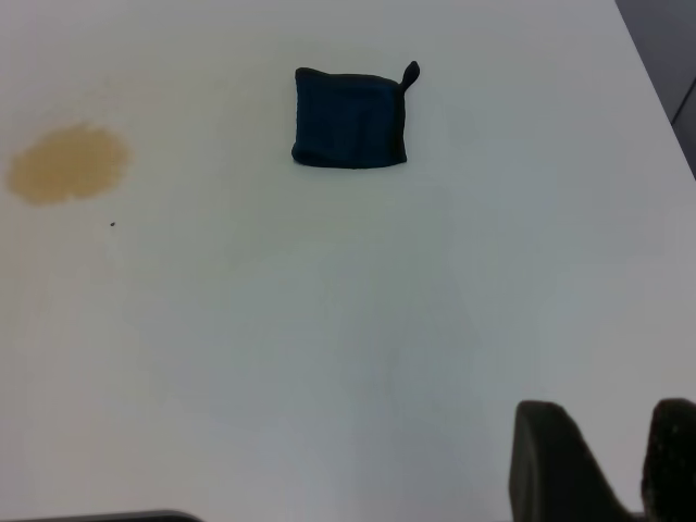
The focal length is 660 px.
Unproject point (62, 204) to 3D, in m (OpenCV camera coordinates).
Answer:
(-0.247, -0.054, 0.588)

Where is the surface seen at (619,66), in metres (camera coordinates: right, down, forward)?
(0.281, -0.203, 0.677)

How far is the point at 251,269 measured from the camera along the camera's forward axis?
550mm

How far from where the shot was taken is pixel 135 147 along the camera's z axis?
625 millimetres

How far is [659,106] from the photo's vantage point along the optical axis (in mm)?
649

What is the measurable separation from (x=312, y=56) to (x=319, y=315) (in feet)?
1.006

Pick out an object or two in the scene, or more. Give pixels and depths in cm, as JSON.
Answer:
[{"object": "stain", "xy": [66, 163], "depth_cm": 61.3}, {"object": "rag", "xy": [350, 119], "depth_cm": 63.2}]

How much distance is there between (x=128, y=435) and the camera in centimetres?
47.6

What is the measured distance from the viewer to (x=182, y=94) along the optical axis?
2.171ft

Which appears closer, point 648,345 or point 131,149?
point 648,345

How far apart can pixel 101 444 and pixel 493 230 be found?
35.3cm

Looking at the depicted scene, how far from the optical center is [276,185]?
59.9 centimetres

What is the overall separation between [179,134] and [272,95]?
100 mm

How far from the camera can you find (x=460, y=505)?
0.449 metres

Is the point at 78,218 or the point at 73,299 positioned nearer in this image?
the point at 73,299

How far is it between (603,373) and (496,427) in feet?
0.309

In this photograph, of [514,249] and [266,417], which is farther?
[514,249]

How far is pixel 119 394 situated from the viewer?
1.617ft
